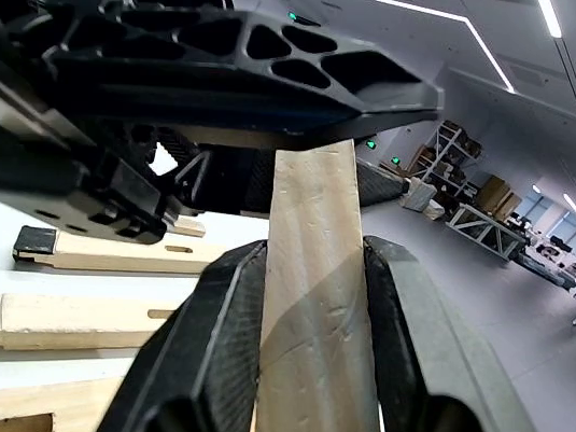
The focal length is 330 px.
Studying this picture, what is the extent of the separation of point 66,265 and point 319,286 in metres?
0.316

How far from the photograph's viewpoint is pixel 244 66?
6.9 cm

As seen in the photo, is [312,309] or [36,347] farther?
[36,347]

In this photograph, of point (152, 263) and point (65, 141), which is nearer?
point (65, 141)

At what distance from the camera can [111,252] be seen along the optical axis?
0.339m

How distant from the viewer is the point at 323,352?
0.081 metres

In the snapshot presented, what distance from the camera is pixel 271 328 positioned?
0.086 m

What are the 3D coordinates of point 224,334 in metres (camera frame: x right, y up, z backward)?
(-0.012, -0.022, -0.061)

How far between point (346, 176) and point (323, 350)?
5.4 cm

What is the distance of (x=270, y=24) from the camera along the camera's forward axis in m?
0.076

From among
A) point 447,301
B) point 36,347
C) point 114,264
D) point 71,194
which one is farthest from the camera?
point 114,264

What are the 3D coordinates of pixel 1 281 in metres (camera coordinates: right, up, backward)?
(-0.232, -0.054, -0.272)

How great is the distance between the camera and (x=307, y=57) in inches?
2.89

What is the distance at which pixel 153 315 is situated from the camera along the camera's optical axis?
29.6cm

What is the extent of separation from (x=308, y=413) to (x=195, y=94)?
0.254ft

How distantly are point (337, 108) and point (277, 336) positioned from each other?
2.28 inches

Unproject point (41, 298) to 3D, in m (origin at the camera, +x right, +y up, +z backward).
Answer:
(-0.189, -0.064, -0.257)

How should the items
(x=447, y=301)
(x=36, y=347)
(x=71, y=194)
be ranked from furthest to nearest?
(x=36, y=347) > (x=71, y=194) > (x=447, y=301)

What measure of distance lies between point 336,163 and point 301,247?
32 millimetres

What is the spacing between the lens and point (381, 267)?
0.255 feet

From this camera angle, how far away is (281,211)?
0.102 metres

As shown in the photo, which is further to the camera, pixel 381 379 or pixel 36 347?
pixel 36 347
